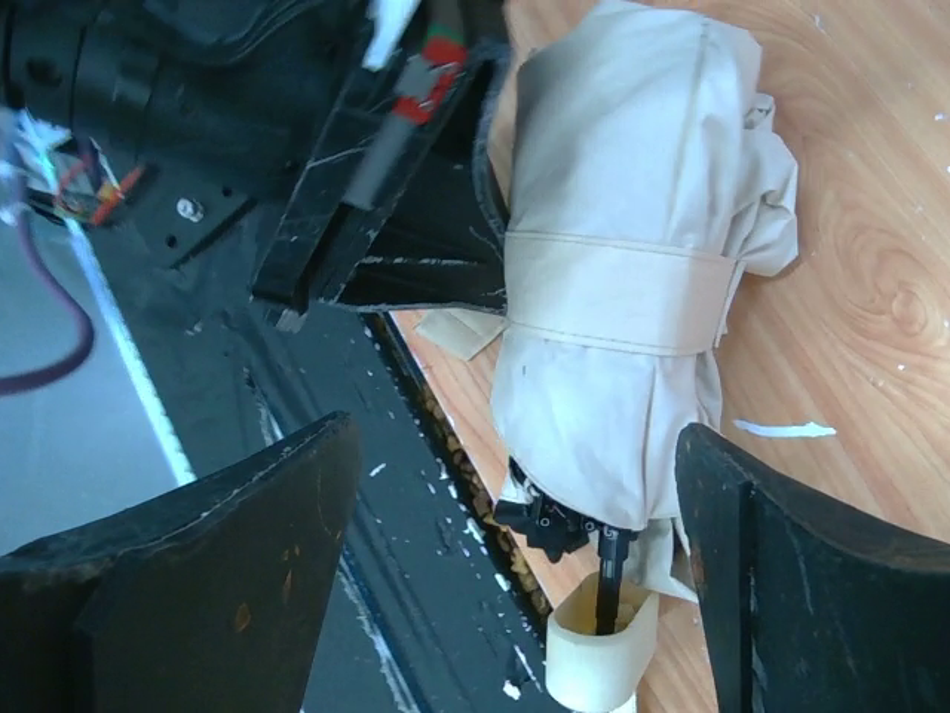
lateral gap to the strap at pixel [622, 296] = right: 28 mm
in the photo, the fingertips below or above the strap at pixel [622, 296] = below
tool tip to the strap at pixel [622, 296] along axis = 42 mm
